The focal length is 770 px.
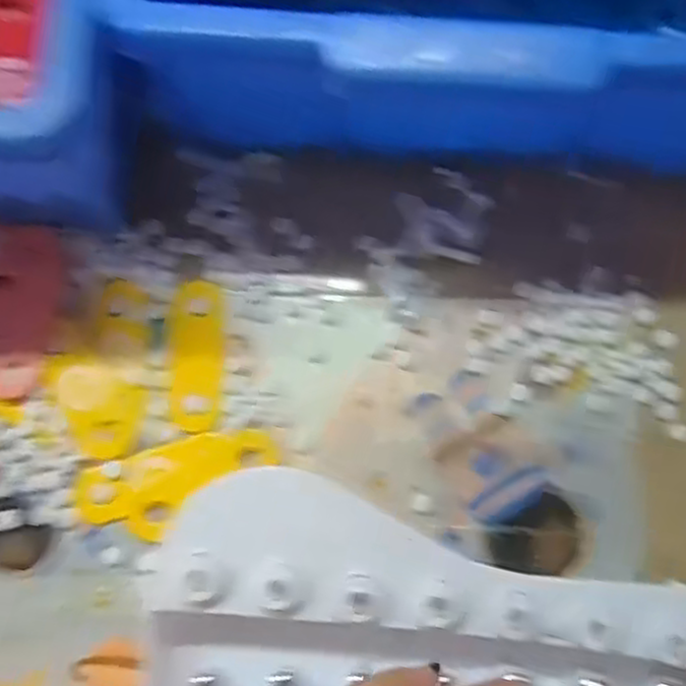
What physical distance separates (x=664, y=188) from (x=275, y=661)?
0.831 ft

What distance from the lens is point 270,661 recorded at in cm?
27.6

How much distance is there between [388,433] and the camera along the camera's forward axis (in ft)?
1.02

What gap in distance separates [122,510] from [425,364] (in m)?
0.14

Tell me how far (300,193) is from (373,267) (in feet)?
0.16

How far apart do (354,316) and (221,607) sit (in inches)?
5.09

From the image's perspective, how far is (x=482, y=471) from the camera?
30.5 centimetres

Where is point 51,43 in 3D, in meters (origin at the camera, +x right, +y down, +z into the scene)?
(-0.090, -0.092, 0.259)

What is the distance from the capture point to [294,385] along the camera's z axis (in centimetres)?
32.3

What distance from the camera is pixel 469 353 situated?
32.0 cm

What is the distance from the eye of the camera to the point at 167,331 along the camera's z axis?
33.4 centimetres

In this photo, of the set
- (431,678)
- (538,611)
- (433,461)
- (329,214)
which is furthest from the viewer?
(329,214)

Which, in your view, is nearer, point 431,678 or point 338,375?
point 431,678

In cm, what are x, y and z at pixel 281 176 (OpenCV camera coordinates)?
(-2.6, -7.2, 34.9)

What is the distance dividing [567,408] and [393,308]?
0.275 ft

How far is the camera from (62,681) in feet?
0.96

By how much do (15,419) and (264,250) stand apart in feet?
0.40

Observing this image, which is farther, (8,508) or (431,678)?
(8,508)

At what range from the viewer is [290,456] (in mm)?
312

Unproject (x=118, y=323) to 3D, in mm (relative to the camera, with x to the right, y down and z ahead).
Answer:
(-93, -7, 336)

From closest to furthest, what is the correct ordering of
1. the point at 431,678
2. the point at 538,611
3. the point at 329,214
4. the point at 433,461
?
the point at 431,678
the point at 538,611
the point at 433,461
the point at 329,214

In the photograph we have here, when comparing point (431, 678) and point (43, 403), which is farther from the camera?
point (43, 403)

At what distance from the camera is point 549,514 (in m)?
0.30
